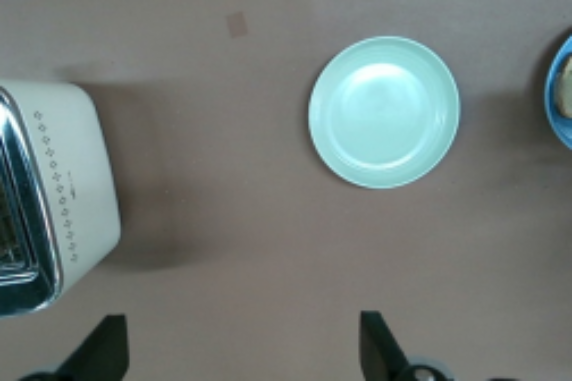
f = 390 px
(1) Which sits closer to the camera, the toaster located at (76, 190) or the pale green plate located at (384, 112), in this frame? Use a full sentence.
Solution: The toaster located at (76, 190) and the pale green plate located at (384, 112) differ in depth, and the closer of them is the toaster.
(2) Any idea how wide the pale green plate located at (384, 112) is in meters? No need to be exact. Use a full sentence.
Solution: The width across the pale green plate located at (384, 112) works out to 0.20 meters.
